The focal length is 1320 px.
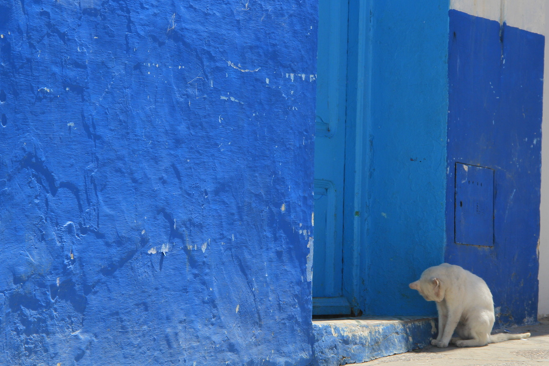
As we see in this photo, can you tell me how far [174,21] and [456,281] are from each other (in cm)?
322

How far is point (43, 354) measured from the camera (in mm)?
5536

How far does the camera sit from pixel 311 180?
24.8 feet

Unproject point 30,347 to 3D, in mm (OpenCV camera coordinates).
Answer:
(-1012, 683, 5462)

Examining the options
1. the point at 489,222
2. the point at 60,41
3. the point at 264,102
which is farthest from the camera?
the point at 489,222

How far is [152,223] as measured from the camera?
6.25 meters

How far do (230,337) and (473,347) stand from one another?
2.78m

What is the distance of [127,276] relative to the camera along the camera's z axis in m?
6.07

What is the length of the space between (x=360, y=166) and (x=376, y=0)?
1280 millimetres

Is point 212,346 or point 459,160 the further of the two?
point 459,160

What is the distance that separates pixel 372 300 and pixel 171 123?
11.9ft

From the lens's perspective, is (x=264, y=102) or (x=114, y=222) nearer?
(x=114, y=222)

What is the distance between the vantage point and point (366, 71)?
982 cm

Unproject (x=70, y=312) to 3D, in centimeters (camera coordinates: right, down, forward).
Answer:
(-88, 56, 570)

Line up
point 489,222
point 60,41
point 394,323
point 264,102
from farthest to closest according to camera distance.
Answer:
point 489,222 → point 394,323 → point 264,102 → point 60,41

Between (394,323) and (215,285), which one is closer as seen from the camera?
(215,285)

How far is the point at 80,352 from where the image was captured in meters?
5.74

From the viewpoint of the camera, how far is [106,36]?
237 inches

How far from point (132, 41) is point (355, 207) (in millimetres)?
3774

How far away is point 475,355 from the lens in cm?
847

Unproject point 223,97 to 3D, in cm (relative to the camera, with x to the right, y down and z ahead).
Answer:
(-26, -44, 682)

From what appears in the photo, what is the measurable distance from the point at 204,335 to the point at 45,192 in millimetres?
1373

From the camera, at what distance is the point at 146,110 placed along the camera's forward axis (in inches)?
246
